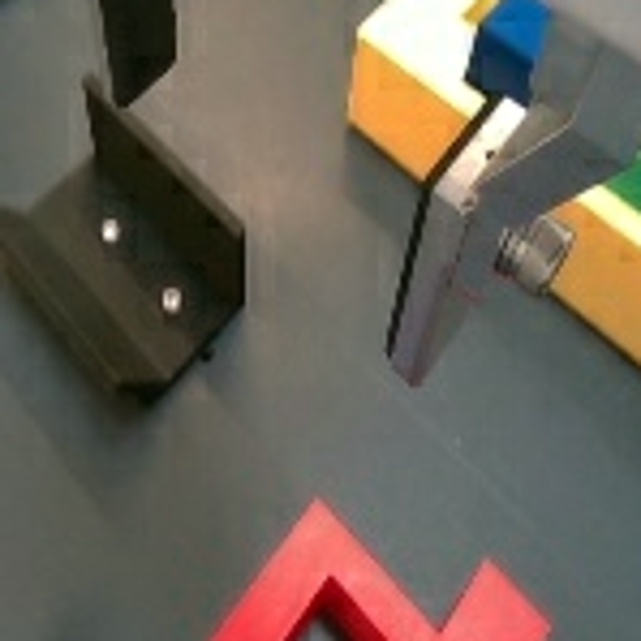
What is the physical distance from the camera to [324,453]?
0.332 metres

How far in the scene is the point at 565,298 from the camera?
37.9 centimetres

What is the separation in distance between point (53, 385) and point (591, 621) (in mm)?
267

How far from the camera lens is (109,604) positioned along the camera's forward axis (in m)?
0.288

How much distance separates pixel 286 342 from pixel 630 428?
0.575 ft

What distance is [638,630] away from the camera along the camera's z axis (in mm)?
313

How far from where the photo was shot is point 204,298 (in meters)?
0.356

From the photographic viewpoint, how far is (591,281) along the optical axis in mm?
362

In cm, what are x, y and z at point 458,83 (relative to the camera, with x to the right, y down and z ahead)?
(7.3, -9.6, 37.6)

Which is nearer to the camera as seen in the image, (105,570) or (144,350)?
(105,570)

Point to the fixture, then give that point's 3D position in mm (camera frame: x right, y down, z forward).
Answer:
(126,264), at (-107, -23, 360)

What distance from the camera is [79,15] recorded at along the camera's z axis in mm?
457

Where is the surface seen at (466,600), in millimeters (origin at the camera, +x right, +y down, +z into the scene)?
(58, 84, 278)

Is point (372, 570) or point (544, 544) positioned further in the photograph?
point (544, 544)

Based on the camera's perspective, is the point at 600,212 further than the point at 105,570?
Yes

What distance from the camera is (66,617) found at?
28.3cm

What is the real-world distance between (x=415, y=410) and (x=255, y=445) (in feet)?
0.268

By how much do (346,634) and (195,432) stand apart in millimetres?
101
